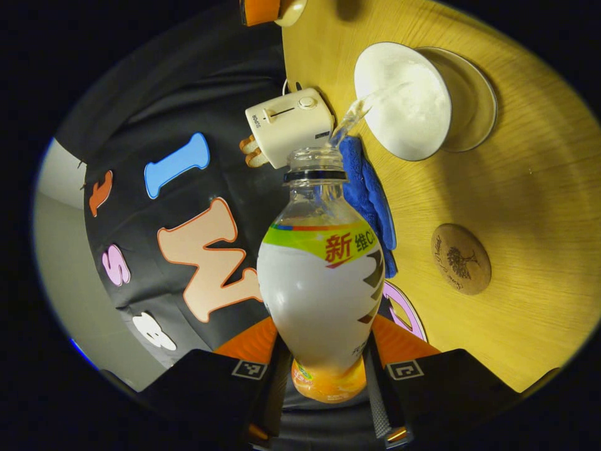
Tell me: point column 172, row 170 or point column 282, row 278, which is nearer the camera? point column 282, row 278
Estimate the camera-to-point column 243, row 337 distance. 4 inches
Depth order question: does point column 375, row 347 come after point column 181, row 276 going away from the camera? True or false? false
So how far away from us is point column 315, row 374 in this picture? 4 inches
